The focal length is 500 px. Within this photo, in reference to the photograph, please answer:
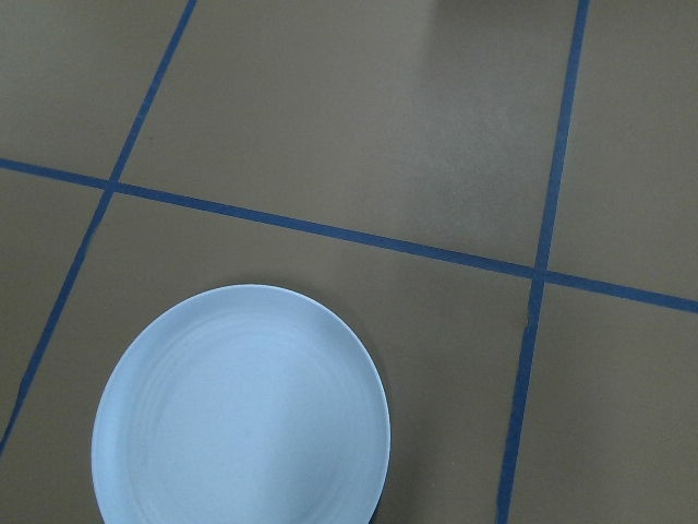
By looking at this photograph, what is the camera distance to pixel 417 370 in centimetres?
40.7

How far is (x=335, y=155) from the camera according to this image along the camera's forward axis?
47.2 cm

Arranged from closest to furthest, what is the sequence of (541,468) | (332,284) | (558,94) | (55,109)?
(541,468) < (332,284) < (558,94) < (55,109)

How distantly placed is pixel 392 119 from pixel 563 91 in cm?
16.0

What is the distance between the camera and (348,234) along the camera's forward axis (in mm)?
448

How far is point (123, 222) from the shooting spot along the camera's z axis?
18.70 inches

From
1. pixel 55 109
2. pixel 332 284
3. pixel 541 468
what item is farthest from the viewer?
pixel 55 109

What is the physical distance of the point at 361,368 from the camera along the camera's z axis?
15.53 inches

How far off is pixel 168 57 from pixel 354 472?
1.462 feet

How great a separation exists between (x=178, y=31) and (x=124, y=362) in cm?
35.3

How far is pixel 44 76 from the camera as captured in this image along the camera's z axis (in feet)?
1.765

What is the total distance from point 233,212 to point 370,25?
23.7 cm

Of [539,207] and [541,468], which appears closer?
[541,468]

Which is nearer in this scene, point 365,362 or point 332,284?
point 365,362

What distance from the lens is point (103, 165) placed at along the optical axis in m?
0.496

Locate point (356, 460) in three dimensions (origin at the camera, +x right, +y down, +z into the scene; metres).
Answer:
(0.004, 0.152, 0.383)

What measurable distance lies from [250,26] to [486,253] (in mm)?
341

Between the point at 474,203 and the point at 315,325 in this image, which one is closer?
the point at 315,325

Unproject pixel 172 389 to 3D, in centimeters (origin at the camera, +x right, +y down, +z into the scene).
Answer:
(-14.6, 10.6, 41.4)

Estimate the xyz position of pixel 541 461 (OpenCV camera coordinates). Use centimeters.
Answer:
(14.3, 15.0, 37.7)

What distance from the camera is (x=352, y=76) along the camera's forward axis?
49.7 centimetres

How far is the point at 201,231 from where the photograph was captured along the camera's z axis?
46.3 centimetres

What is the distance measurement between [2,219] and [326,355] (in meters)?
0.350
